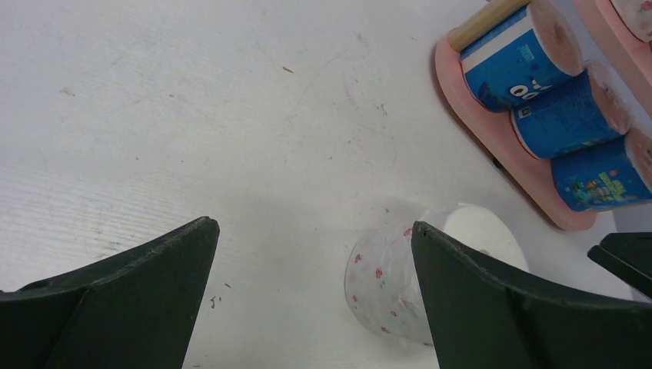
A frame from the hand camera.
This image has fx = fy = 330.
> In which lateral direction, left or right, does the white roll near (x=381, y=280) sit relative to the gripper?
Right!
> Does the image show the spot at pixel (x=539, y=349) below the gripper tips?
Yes.
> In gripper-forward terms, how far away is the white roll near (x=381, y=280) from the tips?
The white roll near (x=381, y=280) is 3.1 centimetres ahead.
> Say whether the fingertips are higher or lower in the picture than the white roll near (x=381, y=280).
In the picture, the fingertips appear higher than the white roll near (x=381, y=280).
